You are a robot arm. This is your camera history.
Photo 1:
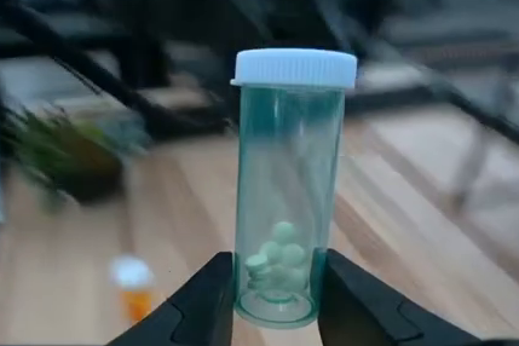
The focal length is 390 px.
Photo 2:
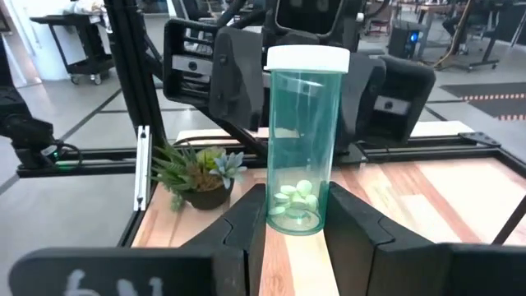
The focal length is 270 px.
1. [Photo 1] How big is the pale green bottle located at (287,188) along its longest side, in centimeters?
about 6.4 centimeters
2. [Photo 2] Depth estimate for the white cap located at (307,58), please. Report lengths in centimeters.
about 8.3 centimeters
